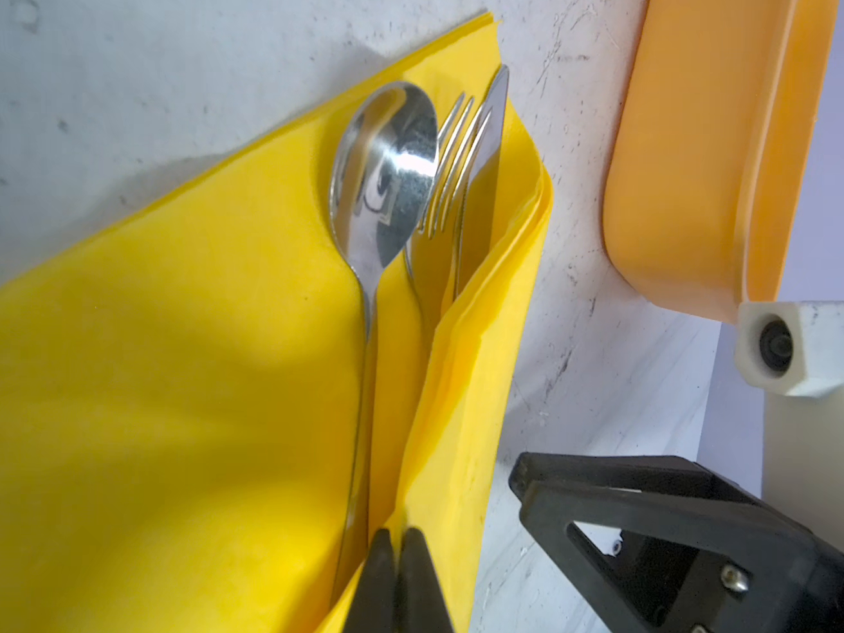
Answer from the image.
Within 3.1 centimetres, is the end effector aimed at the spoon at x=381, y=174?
no

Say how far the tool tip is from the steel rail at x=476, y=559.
not in frame

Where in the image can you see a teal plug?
can't see any teal plug

